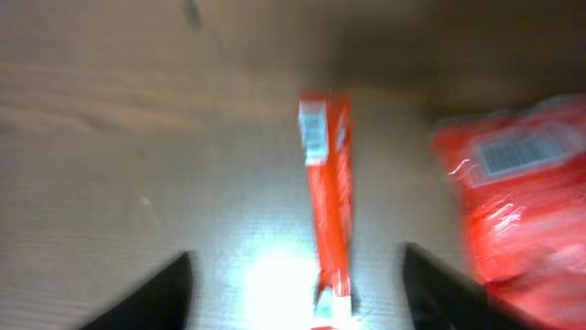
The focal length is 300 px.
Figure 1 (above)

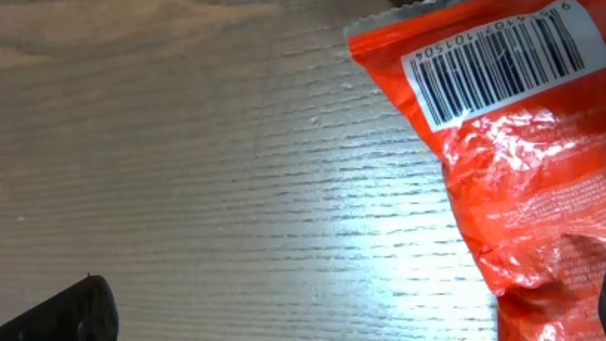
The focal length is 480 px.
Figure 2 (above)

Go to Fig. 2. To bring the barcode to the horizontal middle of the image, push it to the left.
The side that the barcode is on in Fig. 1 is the right.
